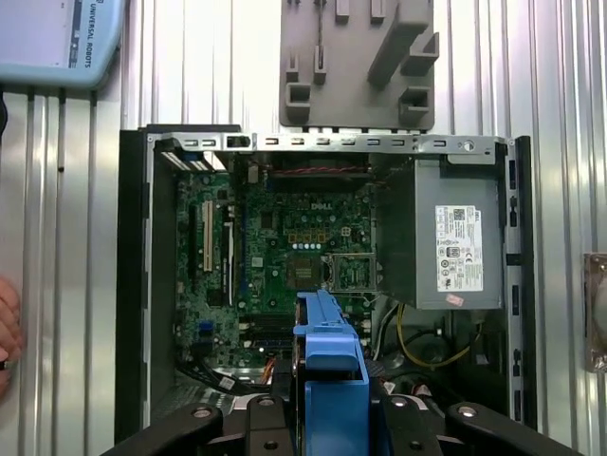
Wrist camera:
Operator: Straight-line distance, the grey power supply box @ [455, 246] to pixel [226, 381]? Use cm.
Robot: Estimated: 26.8 cm.
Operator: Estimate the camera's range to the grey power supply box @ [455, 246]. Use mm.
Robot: 341 mm or so.
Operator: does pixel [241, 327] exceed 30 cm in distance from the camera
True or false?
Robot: true
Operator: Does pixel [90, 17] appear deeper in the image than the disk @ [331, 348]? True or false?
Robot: true
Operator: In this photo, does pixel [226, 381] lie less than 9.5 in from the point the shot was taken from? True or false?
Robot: false
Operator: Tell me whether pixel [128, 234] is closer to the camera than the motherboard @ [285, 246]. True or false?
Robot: true
